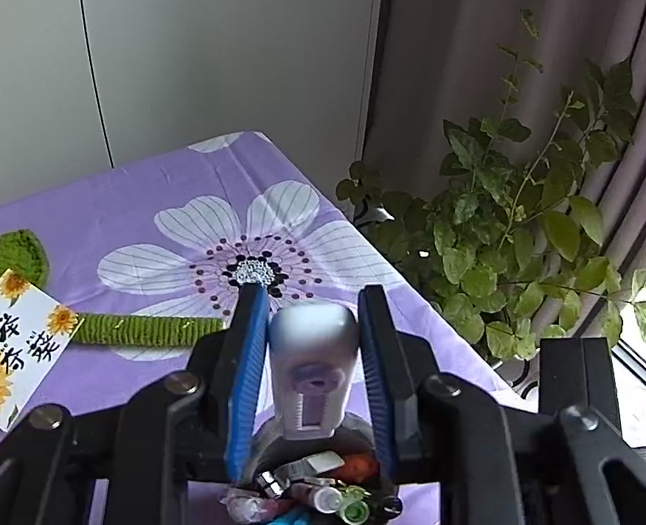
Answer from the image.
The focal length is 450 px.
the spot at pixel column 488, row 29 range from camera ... 0.648 m
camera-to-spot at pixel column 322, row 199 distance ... 0.453 m
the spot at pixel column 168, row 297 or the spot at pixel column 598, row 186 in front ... the spot at pixel column 168, row 297
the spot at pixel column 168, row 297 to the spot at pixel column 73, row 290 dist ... 0.088 m
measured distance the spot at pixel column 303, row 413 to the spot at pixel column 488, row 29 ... 0.728 m
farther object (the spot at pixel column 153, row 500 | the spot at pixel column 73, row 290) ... the spot at pixel column 73, row 290
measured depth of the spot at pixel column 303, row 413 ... 0.132 m
